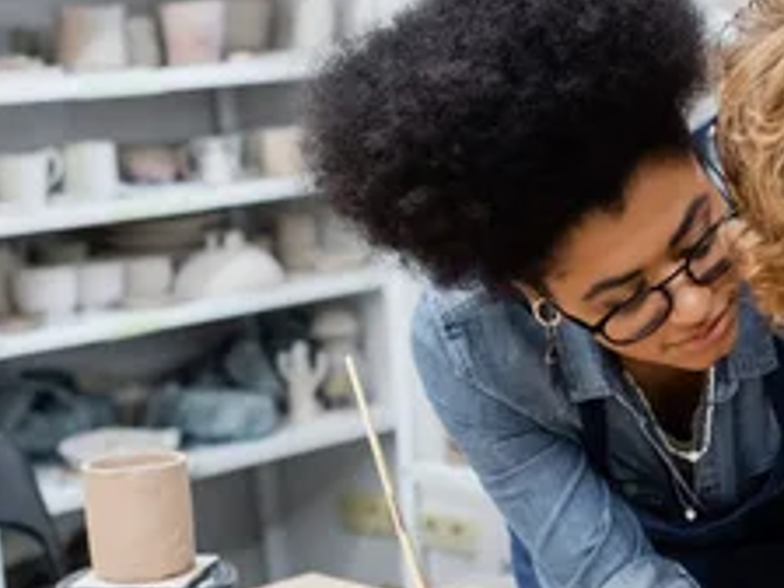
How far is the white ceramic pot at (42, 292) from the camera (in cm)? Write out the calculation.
Endpoints: (14, 291), (78, 291)
True size ≈ 11.4 cm
Apparent size = 78 − 14 = 64 px
Focal length ≈ 2100 px
Distance = focal length × true size / apparent size = 2100 × 11.4 / 64 = 374.1 cm
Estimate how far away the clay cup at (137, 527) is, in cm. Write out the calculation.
Endpoints: (137, 452), (137, 587)
True size ≈ 11.9 cm
Apparent size = 587 − 452 = 135 px
Distance = focal length × true size / apparent size = 2100 × 11.9 / 135 = 185.1 cm
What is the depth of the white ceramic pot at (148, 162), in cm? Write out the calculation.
Endpoints: (119, 164), (185, 164)
True size ≈ 12.3 cm
Apparent size = 185 − 119 = 66 px
Distance = focal length × true size / apparent size = 2100 × 12.3 / 66 = 391.4 cm
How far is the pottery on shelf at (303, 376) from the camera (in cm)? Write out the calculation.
Endpoints: (295, 340), (311, 420)
True size ≈ 16.1 cm
Apparent size = √((311 − 295)² + (420 − 340)²) = 82 px
Distance = focal length × true size / apparent size = 2100 × 16.1 / 82 = 412.3 cm
